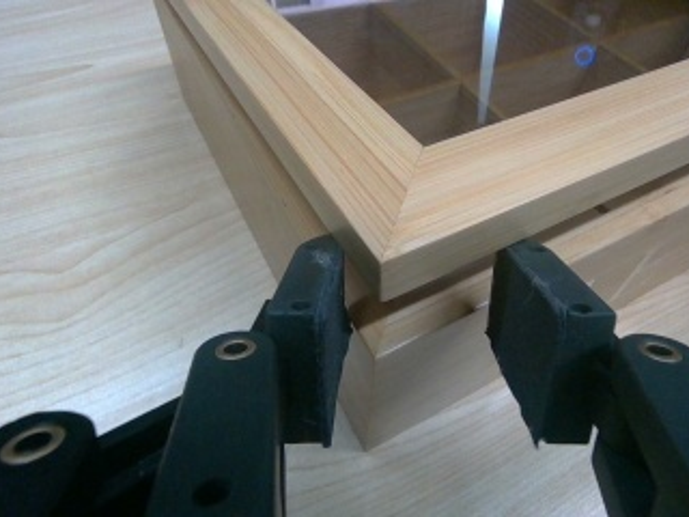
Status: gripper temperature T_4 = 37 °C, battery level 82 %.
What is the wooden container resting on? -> The wooden container is resting on a pale surface with a wood grain pattern.
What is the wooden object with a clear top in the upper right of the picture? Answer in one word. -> Box
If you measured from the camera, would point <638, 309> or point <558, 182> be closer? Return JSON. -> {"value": "point <558, 182>"}
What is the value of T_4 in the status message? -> The value of T_4 is 37 °C.
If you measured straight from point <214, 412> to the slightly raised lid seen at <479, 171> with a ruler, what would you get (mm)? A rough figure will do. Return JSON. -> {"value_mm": 66}
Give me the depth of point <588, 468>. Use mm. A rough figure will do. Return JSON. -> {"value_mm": 155}
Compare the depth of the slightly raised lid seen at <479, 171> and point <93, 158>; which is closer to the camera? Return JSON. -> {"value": "slightly raised lid seen at <479, 171>"}
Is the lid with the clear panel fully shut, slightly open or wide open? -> Slightly open
